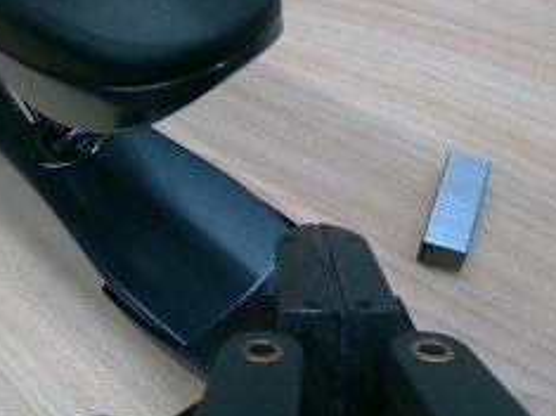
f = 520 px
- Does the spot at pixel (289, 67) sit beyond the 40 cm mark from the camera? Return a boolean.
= False
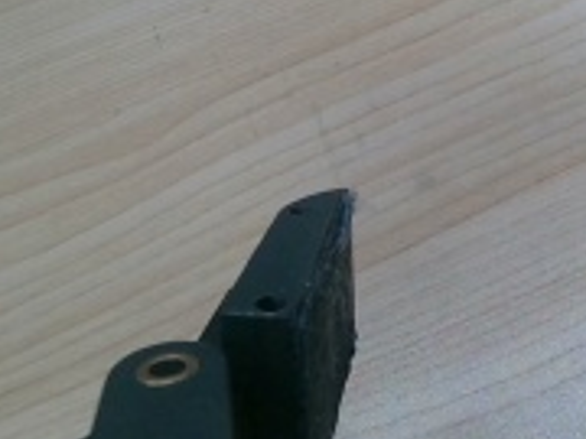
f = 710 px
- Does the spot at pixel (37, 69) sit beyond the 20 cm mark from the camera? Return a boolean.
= True
